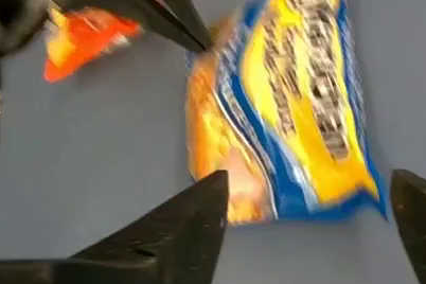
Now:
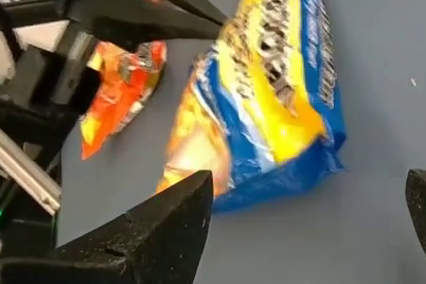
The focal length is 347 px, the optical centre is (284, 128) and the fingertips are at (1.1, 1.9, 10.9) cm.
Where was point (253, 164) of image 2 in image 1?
[301, 204]
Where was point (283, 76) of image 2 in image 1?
[339, 134]
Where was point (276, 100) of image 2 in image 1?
[324, 148]
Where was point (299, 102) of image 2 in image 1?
[354, 163]
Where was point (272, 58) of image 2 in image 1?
[329, 112]
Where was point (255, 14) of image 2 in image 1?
[300, 45]
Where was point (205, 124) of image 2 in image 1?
[239, 149]
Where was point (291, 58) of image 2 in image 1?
[345, 115]
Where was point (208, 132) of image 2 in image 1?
[243, 157]
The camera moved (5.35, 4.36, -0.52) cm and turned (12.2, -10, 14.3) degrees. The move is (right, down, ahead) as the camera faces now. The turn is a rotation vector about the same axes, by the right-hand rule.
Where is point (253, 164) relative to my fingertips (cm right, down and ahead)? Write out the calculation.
Same point in image 1: (301, 204)
Lens distortion: small
With the camera's turn undone = (301, 204) rotated by (-12.2, 10, -14.3) degrees = (396, 274)
Parallax in x = 396 - 253 = 143 px
Pixels from centre = 396 - 284 = 112 px
Depth = (focal length * move right - pixels from centre * move ahead) / parallax = (347 * 5.35 - 112 * (-0.52)) / 143 = (1856.45 - (-58.24)) / 143 = 1914.69 / 143 = 13.4 cm
Right of the camera = (x - centre x) * depth / focal length = (253 - 284) * 13.4 / 347 = -1.2 cm
Down from the camera = (y - centre y) * depth / focal length = (164 - 128) * 13.4 / 347 = 1.4 cm
Offset = (right, down, depth) - fingertips = (-1.2, 1.4, 13.4) - (1.1, 1.9, 10.9) = (-2.3, -0.5, 2.5) cm
Between the fingers? no
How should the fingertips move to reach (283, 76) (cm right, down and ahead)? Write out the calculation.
Same point in image 1: (339, 134)
Lens distortion: small
With the camera's turn undone = (339, 134) rotated by (-12.2, 10, -14.3) degrees = (415, 188)
Parallax in x = 415 - 283 = 132 px
Pixels from centre = 415 - 284 = 131 px
Depth = (focal length * move right - pixels from centre * move ahead) / parallax = (347 * 5.35 - 131 * (-0.52)) / 132 = (1856.45 - (-68.12)) / 132 = 1924.57 / 132 = 14.6 cm
Right of the camera = (x - centre x) * depth / focal length = (283 - 284) * 14.6 / 347 = 0.0 cm
Down from the camera = (y - centre y) * depth / focal length = (76 - 128) * 14.6 / 347 = -2.2 cm
Offset = (right, down, depth) - fingertips = (0.0, -2.2, 14.6) - (1.1, 1.9, 10.9) = (-1.1, -4.1, 3.7) cm
Between the fingers? no
